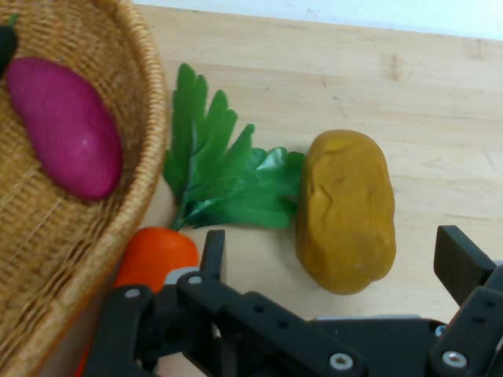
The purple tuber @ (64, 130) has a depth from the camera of 252 millimetres.
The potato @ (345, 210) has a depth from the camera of 243 millimetres.
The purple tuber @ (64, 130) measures 44 millimetres across.
